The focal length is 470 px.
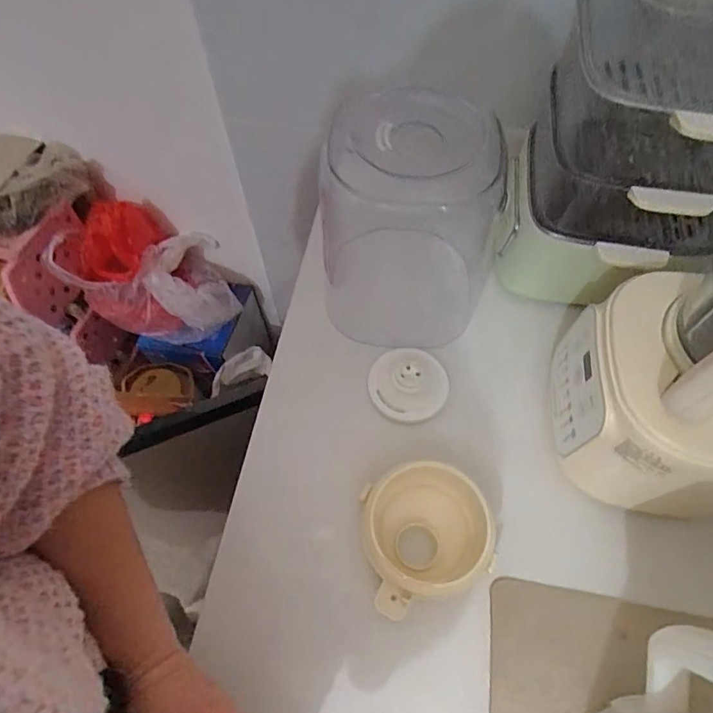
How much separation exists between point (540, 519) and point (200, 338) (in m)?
0.85

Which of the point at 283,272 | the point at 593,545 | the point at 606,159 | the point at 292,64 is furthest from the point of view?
the point at 283,272

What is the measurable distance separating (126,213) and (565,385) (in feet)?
2.77

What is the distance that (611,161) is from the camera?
21.06 inches

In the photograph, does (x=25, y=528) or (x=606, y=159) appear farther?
(x=606, y=159)

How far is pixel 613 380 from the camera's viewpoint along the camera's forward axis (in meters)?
0.42

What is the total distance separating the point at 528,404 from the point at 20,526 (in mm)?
466

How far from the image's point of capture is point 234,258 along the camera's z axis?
1.11m

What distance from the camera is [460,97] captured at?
47.8 centimetres

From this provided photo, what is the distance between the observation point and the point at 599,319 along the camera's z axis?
44.7 centimetres

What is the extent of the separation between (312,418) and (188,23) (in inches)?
21.23

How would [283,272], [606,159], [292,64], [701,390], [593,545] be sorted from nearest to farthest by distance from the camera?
[701,390] → [593,545] → [606,159] → [292,64] → [283,272]

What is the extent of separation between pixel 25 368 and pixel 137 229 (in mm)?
759

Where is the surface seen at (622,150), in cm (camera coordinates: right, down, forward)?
(29.8, -23.0, 52.1)

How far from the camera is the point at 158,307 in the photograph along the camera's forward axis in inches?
40.56

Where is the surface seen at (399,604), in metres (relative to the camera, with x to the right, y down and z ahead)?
(0.041, 0.234, 0.432)

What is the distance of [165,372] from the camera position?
3.824 ft

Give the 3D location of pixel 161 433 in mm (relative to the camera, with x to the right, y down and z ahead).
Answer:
(-258, 103, 618)

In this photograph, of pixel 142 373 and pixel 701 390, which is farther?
pixel 142 373

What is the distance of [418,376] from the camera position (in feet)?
1.78

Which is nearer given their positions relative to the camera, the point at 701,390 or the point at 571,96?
the point at 701,390

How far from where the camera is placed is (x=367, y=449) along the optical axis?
544 millimetres

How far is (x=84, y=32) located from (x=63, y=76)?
143 millimetres
